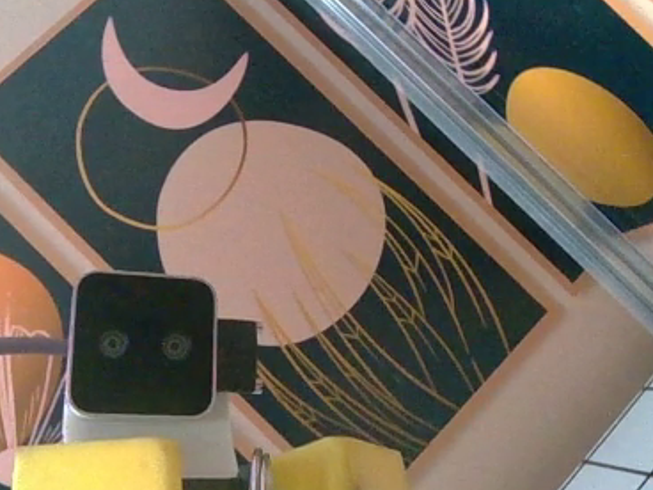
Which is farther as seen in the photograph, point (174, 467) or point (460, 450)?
point (460, 450)

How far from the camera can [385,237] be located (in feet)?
2.620

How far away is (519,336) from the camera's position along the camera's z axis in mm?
803

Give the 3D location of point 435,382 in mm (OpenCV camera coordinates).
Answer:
(118, 151, 775)

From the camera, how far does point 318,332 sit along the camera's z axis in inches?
30.07

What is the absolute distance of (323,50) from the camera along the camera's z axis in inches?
32.45

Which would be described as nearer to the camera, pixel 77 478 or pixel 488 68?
pixel 77 478

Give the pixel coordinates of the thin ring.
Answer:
(261, 471)

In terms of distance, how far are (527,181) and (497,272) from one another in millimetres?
105

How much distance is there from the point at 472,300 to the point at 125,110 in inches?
17.34

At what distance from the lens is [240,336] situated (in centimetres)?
21.0

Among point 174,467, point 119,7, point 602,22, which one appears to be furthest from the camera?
point 119,7

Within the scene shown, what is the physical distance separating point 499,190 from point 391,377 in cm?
24.8

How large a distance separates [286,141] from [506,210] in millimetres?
262

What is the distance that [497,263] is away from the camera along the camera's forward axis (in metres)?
0.815

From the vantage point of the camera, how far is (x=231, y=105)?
0.793m

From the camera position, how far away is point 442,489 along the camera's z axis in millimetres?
744

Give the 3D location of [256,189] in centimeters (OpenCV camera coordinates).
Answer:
(-7.9, -6.1, 78.1)
